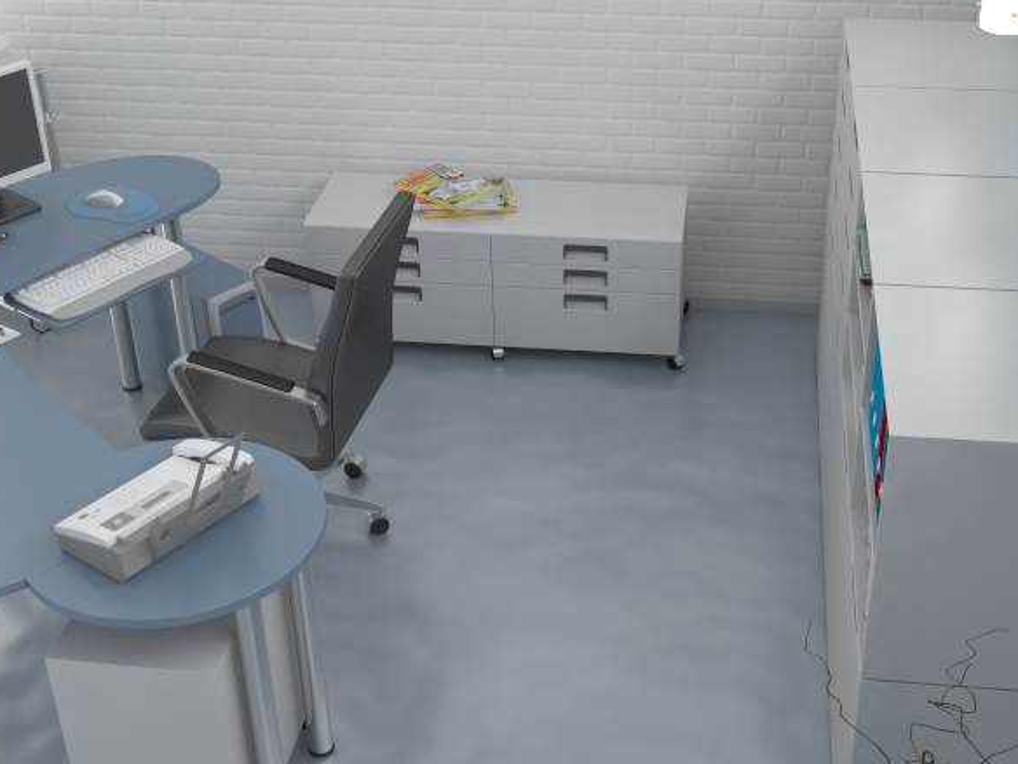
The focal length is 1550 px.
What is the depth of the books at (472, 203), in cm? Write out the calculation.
Opposite edges: (418, 200), (511, 194)
Real span ~ 30.9 cm
Span in the image = sqrt((511 - 418)**2 + (200 - 194)**2) = 93 px
Distance from the camera = focal length * real span / span in the image = 1550 * 30.9 / 93 = 515.0 cm
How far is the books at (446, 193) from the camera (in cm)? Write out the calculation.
Opposite edges: (395, 187), (505, 182)
Real span ~ 36.5 cm
Span in the image = sqrt((505 - 395)**2 + (187 - 182)**2) = 110 px
Distance from the camera = focal length * real span / span in the image = 1550 * 36.5 / 110 = 514.3 cm
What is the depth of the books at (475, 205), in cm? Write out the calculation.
Opposite edges: (425, 217), (512, 191)
Real span ~ 30.2 cm
Span in the image = sqrt((512 - 425)**2 + (217 - 191)**2) = 91 px
Distance from the camera = focal length * real span / span in the image = 1550 * 30.2 / 91 = 514.4 cm
